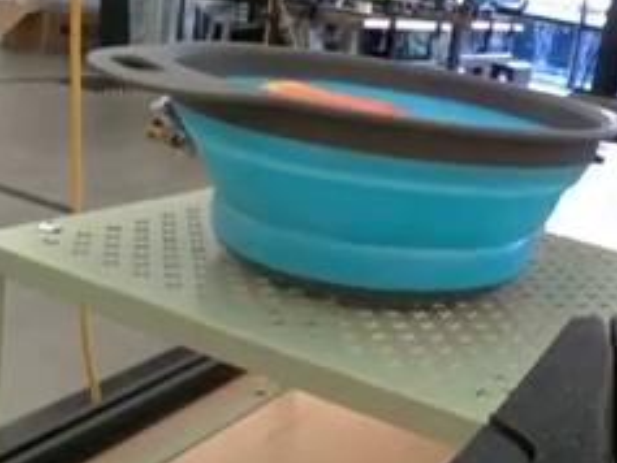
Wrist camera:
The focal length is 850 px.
Along the camera's viewing axis, the spot at [462, 310] is 33.7 centimetres out.
The estimated depth of the spot at [131, 420] from the camera is 52.9 centimetres.
As far as I can tell, the spot at [316, 6] is 499.9 centimetres from the camera.
